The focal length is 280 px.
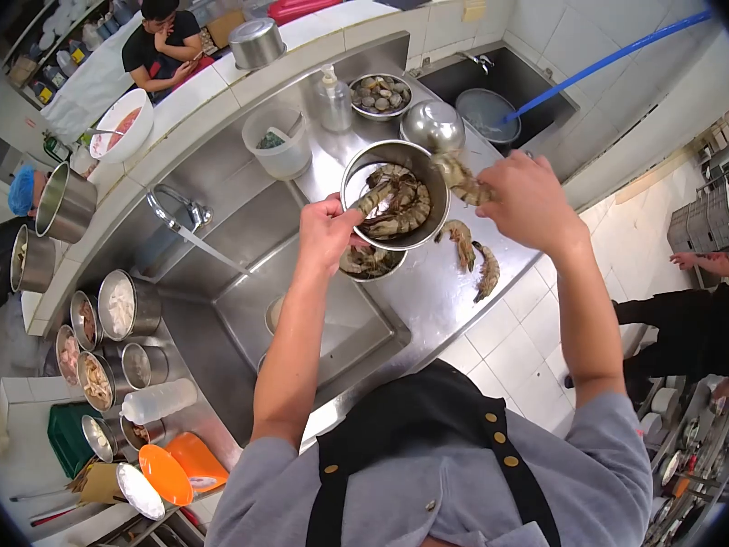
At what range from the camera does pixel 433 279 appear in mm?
617

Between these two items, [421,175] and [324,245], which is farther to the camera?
[421,175]

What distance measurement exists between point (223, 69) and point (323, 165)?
0.364m

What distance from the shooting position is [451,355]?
1.338 m

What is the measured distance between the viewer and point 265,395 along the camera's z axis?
33.5cm

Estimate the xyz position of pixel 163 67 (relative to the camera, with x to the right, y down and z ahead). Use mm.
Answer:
(-1070, -1083, 892)

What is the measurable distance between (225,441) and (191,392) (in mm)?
147

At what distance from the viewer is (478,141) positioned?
0.671 metres

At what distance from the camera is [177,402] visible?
47.9 centimetres

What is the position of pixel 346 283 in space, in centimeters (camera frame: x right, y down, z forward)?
(-6.6, 3.6, 102.1)

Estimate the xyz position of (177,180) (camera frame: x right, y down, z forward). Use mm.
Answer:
(-492, -240, 593)

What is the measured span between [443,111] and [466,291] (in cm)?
43.1

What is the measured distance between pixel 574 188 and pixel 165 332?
1.522 m

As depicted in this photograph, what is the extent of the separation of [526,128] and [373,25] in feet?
2.550

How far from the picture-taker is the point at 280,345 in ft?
1.108

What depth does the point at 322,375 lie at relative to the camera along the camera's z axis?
90.3cm

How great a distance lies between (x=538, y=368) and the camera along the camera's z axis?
1.390 m

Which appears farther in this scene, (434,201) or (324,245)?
(434,201)

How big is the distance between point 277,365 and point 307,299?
0.097 meters

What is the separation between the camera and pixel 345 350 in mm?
923
